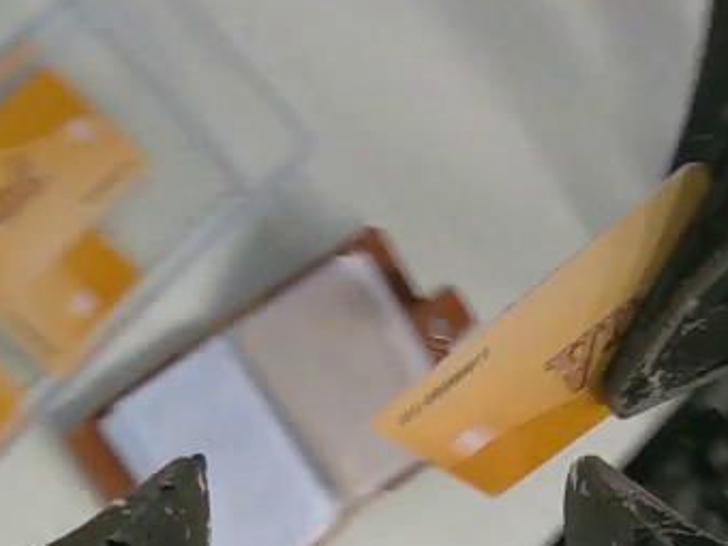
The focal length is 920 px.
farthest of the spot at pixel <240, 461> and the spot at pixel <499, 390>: The spot at pixel <240, 461>.
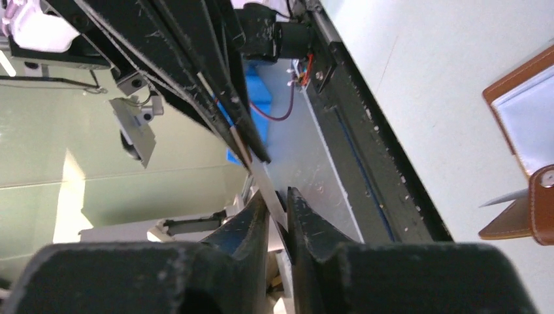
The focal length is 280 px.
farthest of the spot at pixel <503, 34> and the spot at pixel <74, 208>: The spot at pixel <74, 208>.
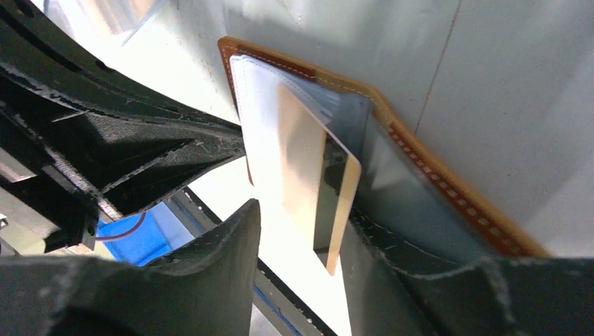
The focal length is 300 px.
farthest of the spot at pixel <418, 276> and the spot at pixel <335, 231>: The spot at pixel <335, 231>.
